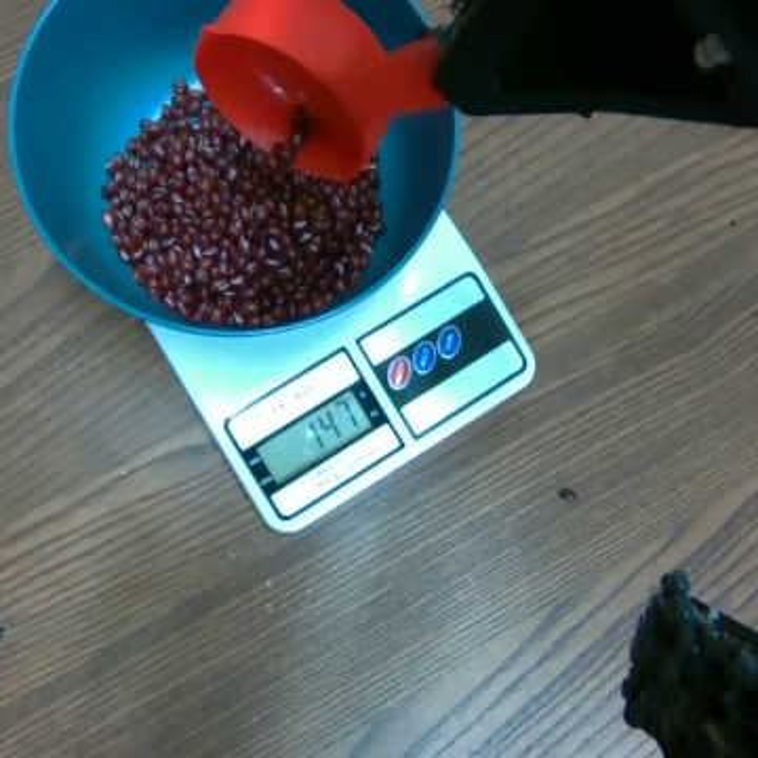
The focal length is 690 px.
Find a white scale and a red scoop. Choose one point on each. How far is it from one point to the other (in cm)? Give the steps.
White scale: pixel (327, 399), depth ≈ 32.2 cm
Red scoop: pixel (289, 55), depth ≈ 18.9 cm
Offset across the image ≈ 9.9 cm
Depth offset = 32.2 - 18.9 = 13.3 cm
Straight-line distance = √(offset across the image² + depth offset²) = √(9.9² + 13.3²) = 16.6 cm
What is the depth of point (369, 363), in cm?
32.5
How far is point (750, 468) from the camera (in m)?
0.349
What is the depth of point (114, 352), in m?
0.340
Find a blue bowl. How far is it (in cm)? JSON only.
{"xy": [106, 55], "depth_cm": 28.8}
